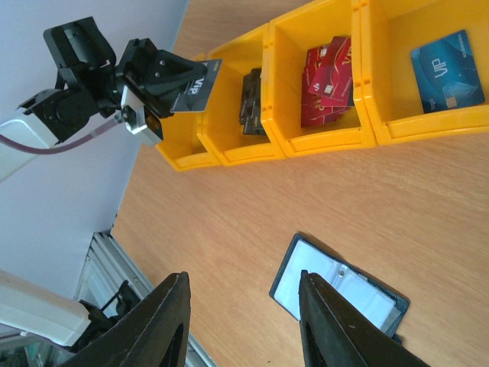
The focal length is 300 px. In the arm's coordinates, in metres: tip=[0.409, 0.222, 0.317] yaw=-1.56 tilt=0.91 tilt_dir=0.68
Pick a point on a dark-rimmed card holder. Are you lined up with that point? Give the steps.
Dark-rimmed card holder: pixel (362, 297)
Spot straight below the gripper: (420, 258)
Gap right in the picture ~ -0.064 m
Gap up in the picture ~ -0.044 m
Picture right, in the arm's axes = (cos(yaw), sin(yaw)) = (cos(-1.56), sin(-1.56)) = (0.011, -1.000)
Picture up, in the arm's axes = (-sin(yaw), cos(yaw)) = (1.000, 0.011)
Move = gap right * picture right + gap up * picture up = -0.064 * (0.011, -1.000) + (-0.044) * (1.000, 0.011) = (-0.045, 0.064) m
Goal = tip + move = (0.409, 0.222) + (-0.045, 0.064) = (0.364, 0.286) m
Distance to move = sqrt((-0.045)**2 + 0.064**2) = 0.078 m
Lined up (within 0.02 m)? 0.078 >= 0.02, so no
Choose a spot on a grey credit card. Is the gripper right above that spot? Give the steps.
Grey credit card: pixel (192, 89)
Spot straight below the gripper: (420, 258)
Gap right in the picture ~ -0.212 m
Gap up in the picture ~ 0.212 m
Picture right, in the arm's axes = (cos(yaw), sin(yaw)) = (cos(-1.56), sin(-1.56)) = (0.011, -1.000)
Picture up, in the arm's axes = (-sin(yaw), cos(yaw)) = (1.000, 0.011)
Move = gap right * picture right + gap up * picture up = -0.212 * (0.011, -1.000) + 0.212 * (1.000, 0.011) = (0.210, 0.214) m
Goal = tip + move = (0.409, 0.222) + (0.210, 0.214) = (0.619, 0.436) m
Distance to move = sqrt(0.210**2 + 0.214**2) = 0.300 m
Lined up (within 0.02 m)? 0.300 >= 0.02, so no
